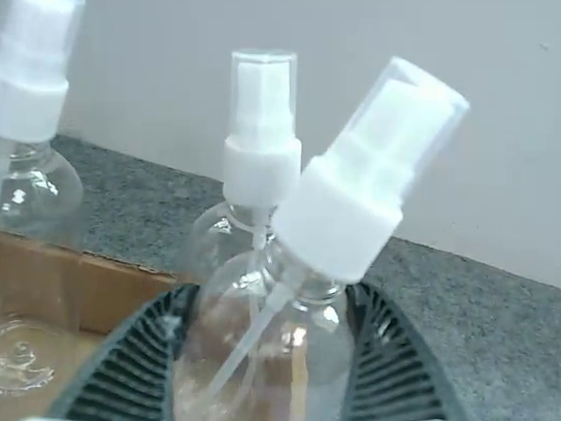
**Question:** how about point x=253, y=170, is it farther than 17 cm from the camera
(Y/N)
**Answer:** N

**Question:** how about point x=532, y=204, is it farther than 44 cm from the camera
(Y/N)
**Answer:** N

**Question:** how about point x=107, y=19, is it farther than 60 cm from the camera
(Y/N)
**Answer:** N

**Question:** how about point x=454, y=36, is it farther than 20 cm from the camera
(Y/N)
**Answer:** Y

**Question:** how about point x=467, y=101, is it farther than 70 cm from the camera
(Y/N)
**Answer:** N

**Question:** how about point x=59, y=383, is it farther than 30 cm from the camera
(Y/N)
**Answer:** N

